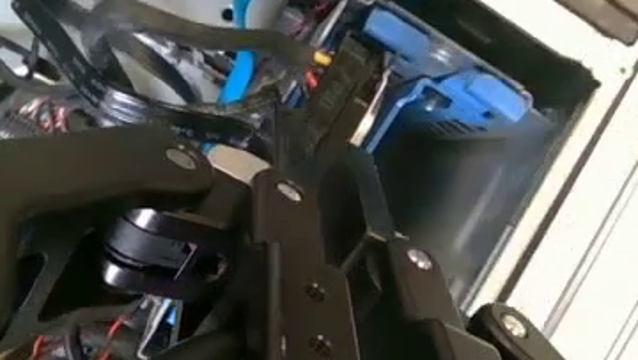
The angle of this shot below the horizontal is 81°.
